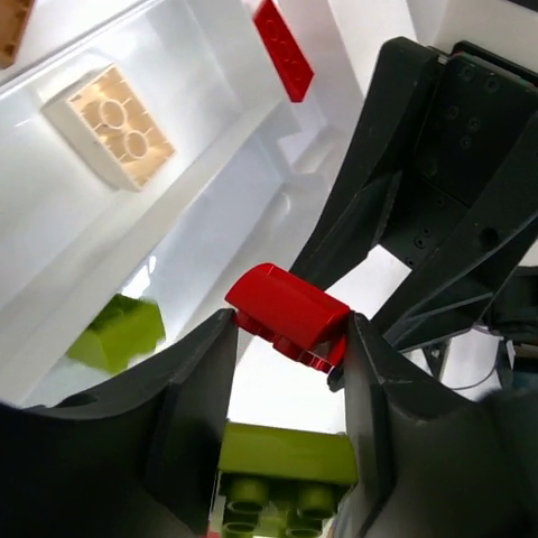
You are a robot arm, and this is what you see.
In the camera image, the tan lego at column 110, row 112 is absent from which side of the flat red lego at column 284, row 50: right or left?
right
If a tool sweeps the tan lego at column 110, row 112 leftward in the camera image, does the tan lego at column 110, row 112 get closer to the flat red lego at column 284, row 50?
no
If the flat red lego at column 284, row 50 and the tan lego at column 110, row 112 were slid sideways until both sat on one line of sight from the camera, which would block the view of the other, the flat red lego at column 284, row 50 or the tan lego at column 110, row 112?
the tan lego
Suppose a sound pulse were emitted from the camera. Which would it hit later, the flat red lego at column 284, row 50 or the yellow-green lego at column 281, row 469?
the flat red lego
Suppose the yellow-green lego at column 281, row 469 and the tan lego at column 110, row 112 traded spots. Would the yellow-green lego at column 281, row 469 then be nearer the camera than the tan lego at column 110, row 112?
no
